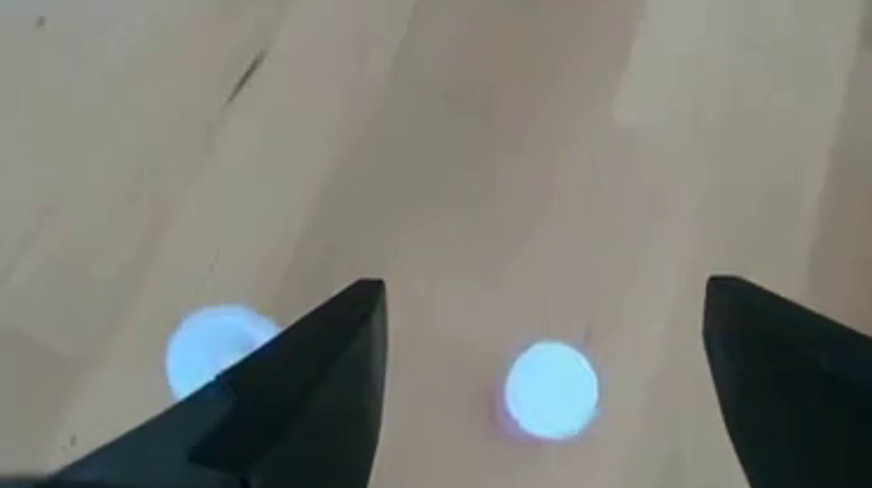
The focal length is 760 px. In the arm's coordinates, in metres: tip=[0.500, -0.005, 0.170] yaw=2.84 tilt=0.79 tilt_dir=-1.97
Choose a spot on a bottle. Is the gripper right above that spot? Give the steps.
Bottle: pixel (550, 391)
Spot straight below the gripper: (464, 442)
Gap right in the image ≈ 0.020 m
Gap up in the image ≈ 0.007 m
Image right, in the arm's axes = (cos(yaw), sin(yaw)) = (cos(2.84), sin(2.84)) = (-0.955, 0.297)
Image up, in the arm's axes = (-sin(yaw), cos(yaw)) = (-0.297, -0.955)
Move = gap right × image right + gap up × image up = 0.020 × (-0.955, 0.297) + 0.007 × (-0.297, -0.955) = (-0.021, -0.001) m
Goal = tip + move = (0.500, -0.005) + (-0.021, -0.001) = (0.479, -0.006) m
Length of the move = √((-0.021)² + (-0.001)²) = 0.021 m
Lined up (within 0.02 m)? 0.021 ≥ 0.02, so no
